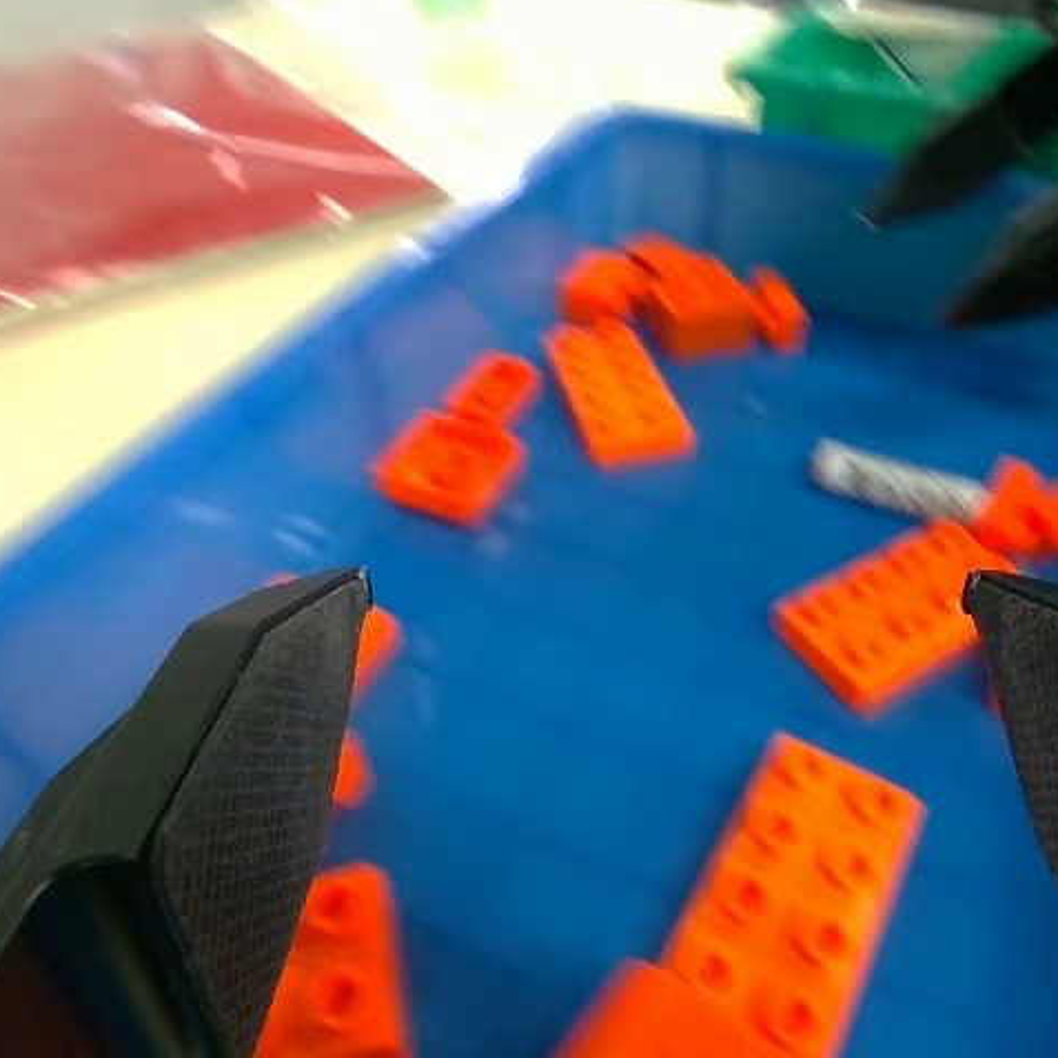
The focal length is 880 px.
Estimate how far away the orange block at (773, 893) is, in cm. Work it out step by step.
Actual size ≈ 3.2 cm
Edge pixels: (711, 864), (877, 943)
Size in pixels = √((877 - 711)² + (943 - 864)²) = 184 px
Depth = focal length × actual size / size in pixels = 880 × 3.2 / 184 = 15.3 cm
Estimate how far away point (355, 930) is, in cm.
15.0
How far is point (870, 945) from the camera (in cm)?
16.6
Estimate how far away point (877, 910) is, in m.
0.158
